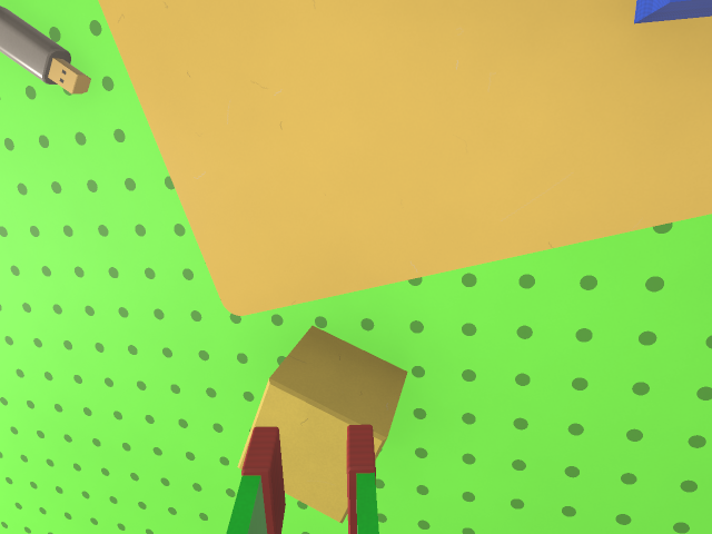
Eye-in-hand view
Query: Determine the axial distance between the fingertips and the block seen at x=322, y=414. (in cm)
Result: 3.1
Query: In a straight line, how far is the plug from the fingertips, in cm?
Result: 18.0
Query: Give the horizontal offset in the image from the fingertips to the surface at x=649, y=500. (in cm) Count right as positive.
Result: +12.4
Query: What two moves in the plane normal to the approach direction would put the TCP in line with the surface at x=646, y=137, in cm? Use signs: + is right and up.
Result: [+10.0, +7.7]
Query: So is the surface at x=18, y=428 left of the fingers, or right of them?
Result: left
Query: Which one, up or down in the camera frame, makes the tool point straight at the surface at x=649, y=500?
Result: down
